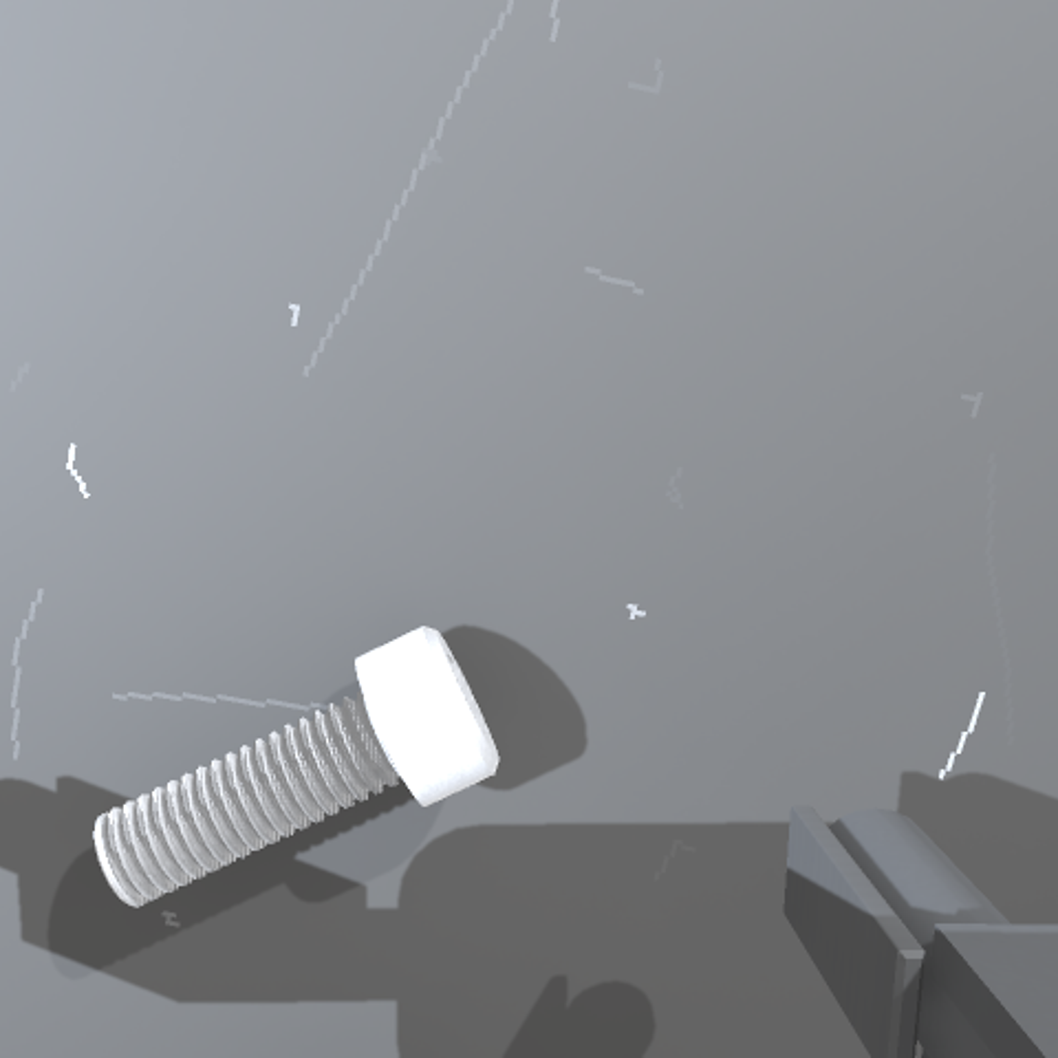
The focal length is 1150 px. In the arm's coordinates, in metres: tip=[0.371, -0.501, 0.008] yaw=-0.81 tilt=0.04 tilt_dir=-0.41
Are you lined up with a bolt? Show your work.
Bolt: pixel (307, 772)
Spot straight below the gripper: (309, 809)
Error right in the picture ≈ 0.000 m
Error up in the picture ≈ 0.004 m
Picture right, in the arm's axes = (cos(yaw), sin(yaw)) = (cos(-0.81), sin(-0.81)) = (0.689, -0.724)
Picture up, in the arm's axes = (-sin(yaw), cos(yaw)) = (0.724, 0.689)
Move = error right × picture right + error up × picture up = 0.000 × (0.689, -0.724) + 0.004 × (0.724, 0.689) = (0.003, 0.003) m
Goal = tip + move = (0.371, -0.501) + (0.003, 0.003) = (0.374, -0.498) m
Length of the move = √(0.003² + 0.003²) = 0.004 m
Lined up (within 0.02 m)? 0.004 < 0.02, so yes
